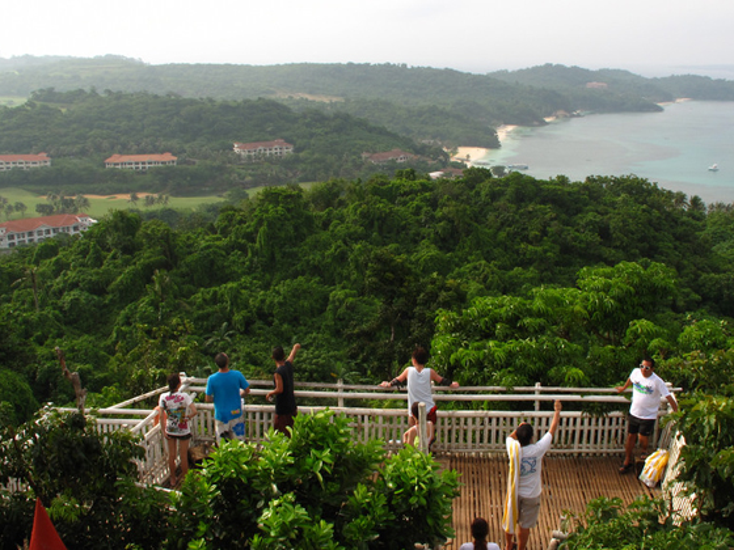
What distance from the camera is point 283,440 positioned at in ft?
13.7

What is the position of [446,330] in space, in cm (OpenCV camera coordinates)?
(115, 81, 898)

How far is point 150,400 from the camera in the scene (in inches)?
412

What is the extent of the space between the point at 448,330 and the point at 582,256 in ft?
70.2

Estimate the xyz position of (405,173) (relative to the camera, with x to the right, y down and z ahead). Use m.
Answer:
(2.27, -5.97, 36.29)

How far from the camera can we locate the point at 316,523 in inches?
153

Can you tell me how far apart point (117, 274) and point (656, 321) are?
21.2m

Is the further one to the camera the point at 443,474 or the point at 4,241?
the point at 4,241

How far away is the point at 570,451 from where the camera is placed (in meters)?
6.73

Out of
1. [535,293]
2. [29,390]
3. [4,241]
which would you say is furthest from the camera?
[4,241]

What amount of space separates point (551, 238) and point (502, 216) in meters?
2.78

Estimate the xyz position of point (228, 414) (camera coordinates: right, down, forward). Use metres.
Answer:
(-1.39, 1.40, 6.22)

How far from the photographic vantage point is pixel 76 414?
4421 mm

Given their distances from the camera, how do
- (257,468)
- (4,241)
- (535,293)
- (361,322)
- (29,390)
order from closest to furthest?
(257,468)
(535,293)
(29,390)
(361,322)
(4,241)

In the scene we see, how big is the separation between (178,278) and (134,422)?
19.9 metres

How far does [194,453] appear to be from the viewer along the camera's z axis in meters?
6.57

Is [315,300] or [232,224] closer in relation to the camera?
[315,300]

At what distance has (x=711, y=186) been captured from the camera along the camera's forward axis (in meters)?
78.8

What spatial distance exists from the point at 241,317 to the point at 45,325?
684cm

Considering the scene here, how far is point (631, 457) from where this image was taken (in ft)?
21.4

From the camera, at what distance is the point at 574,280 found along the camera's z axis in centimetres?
2594

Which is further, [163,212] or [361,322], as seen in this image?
[163,212]

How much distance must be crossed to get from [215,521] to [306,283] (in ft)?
66.6
